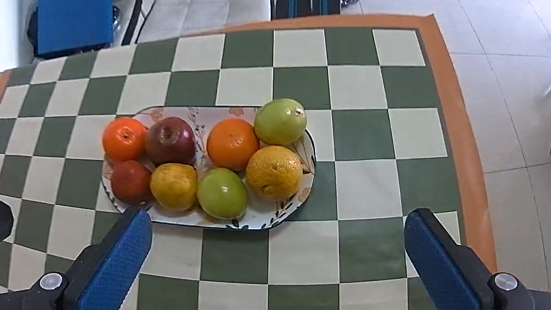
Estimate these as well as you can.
How broad is the green fruit at pixel [280, 122] in centimeters? Answer in JSON. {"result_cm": 5.8}
Find the distance between the red apple at pixel [169, 137] and the camera. (Unit: centimeters) Answer in JSON. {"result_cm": 37.6}
Say how far the green fruit at pixel [280, 122] is from the floral plate at pixel [262, 213]. (Unit: centimeters) Answer in JSON. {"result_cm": 10.6}
